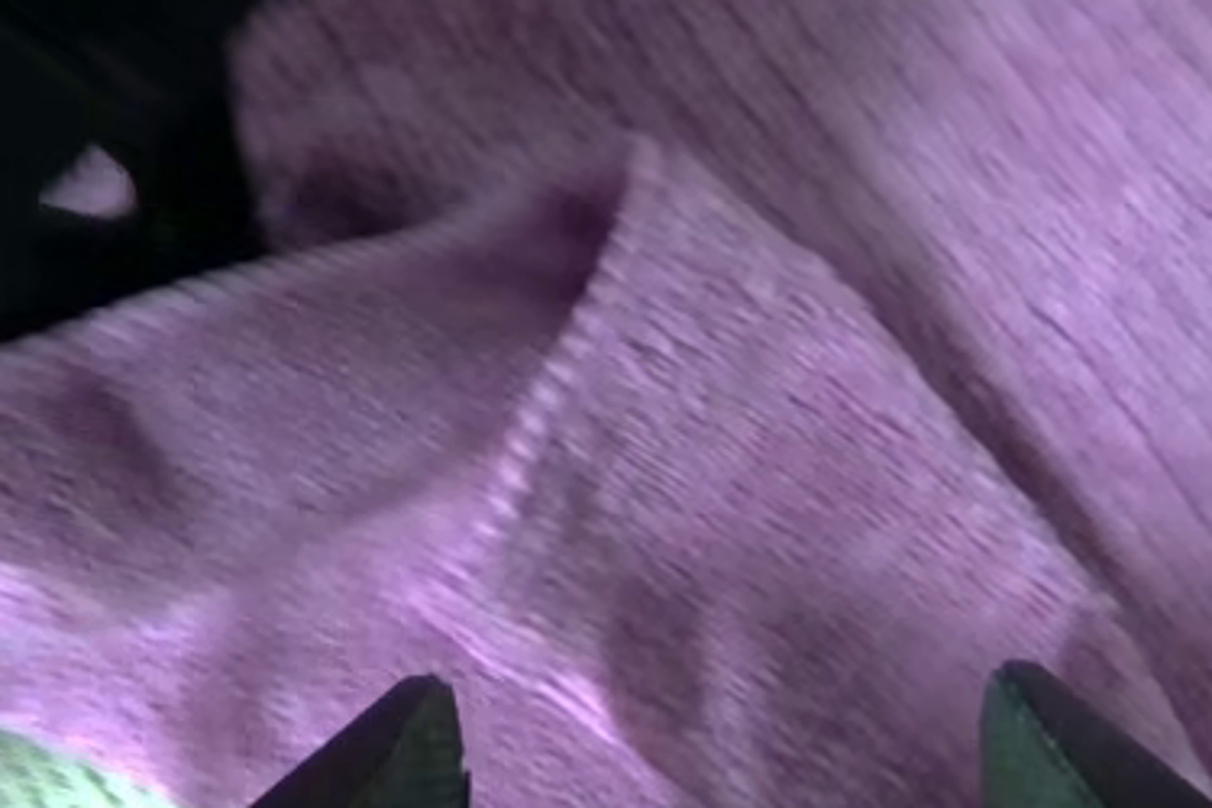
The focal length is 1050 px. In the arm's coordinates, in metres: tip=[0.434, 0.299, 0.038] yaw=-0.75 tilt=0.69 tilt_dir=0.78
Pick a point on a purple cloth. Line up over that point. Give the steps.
Purple cloth: pixel (1010, 227)
Where the gripper would land: (691, 725)
Gap right in the picture ≈ 0.047 m
Gap up in the picture ≈ 0.068 m
Picture right, in the arm's axes = (cos(yaw), sin(yaw)) = (cos(-0.75), sin(-0.75)) = (0.732, -0.682)
Picture up, in the arm's axes = (-sin(yaw), cos(yaw)) = (0.682, 0.732)
Move = gap right × picture right + gap up × picture up = 0.047 × (0.732, -0.682) + 0.068 × (0.682, 0.732) = (0.081, 0.018) m
Target = tip + move = (0.434, 0.299) + (0.081, 0.018) = (0.515, 0.317) m
Length of the move = √(0.081² + 0.018²) = 0.083 m
Already lined up (within 0.02 m)? 0.083 ≥ 0.02, so no
